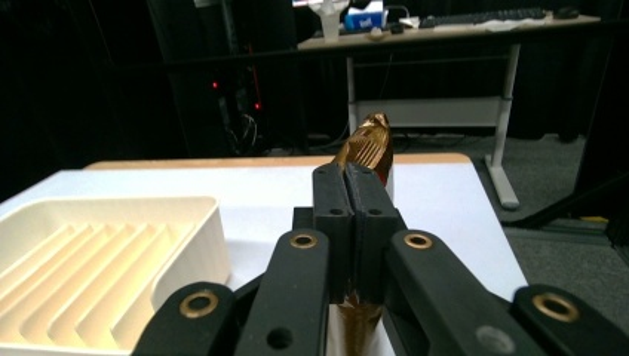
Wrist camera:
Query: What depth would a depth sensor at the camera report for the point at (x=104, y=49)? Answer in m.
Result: 1.3
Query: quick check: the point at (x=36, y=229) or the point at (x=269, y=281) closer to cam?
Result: point at (x=269, y=281)
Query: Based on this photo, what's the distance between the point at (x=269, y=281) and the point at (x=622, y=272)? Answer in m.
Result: 1.4
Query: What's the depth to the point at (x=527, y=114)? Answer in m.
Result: 1.9
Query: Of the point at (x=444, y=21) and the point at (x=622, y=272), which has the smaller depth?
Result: point at (x=622, y=272)
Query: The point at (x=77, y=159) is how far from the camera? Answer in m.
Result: 1.3
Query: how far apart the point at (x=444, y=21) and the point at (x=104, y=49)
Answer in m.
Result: 1.4
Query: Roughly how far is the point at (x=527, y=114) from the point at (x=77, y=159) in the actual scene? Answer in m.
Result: 2.3
